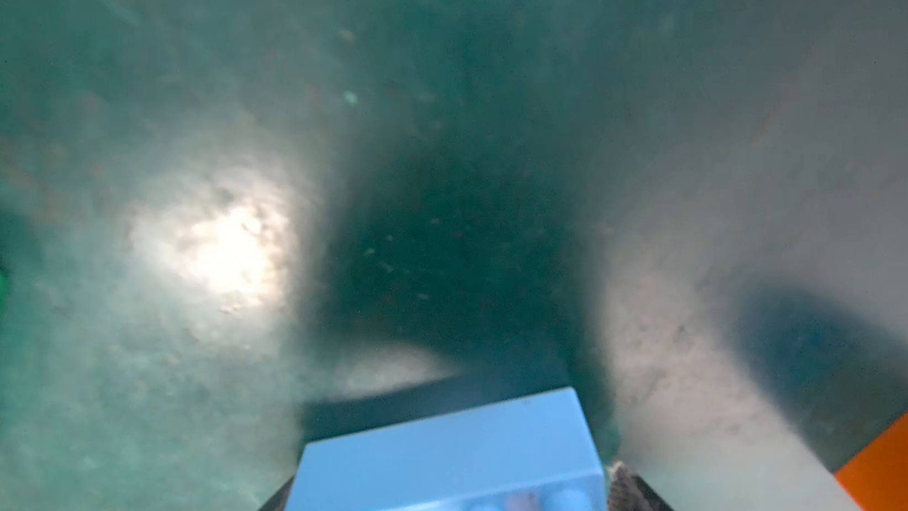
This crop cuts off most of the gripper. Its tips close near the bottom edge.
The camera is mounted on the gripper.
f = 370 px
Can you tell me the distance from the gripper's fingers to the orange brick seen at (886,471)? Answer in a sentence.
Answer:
The gap from the gripper tips to the orange brick seen at (886,471) is around 11.3cm.
